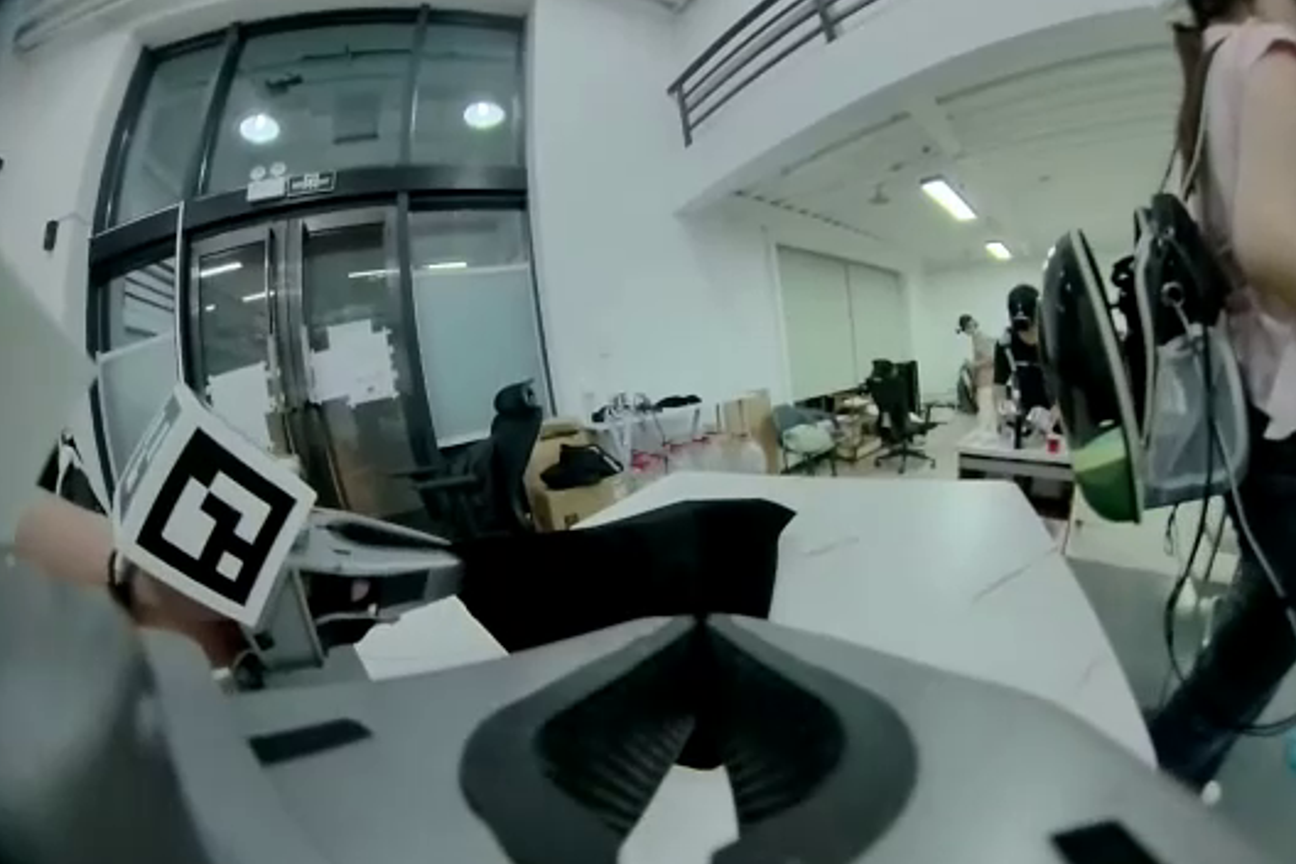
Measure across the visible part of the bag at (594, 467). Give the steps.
Real size ≈ 42.1 cm
Endpoints: (548, 467), (622, 467)
Apparent size = 622 - 548 = 74 px
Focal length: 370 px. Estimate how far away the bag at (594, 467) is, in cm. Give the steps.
Distance = focal length · real size / apparent size = 370 · 42.1 / 74 = 210.5 cm
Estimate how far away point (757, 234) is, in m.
3.471
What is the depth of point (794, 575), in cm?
41.5
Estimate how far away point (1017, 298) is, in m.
1.452
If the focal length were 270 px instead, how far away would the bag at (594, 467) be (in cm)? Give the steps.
Distance = focal length · real size / apparent size = 270 · 42.1 / 74 = 153.6 cm
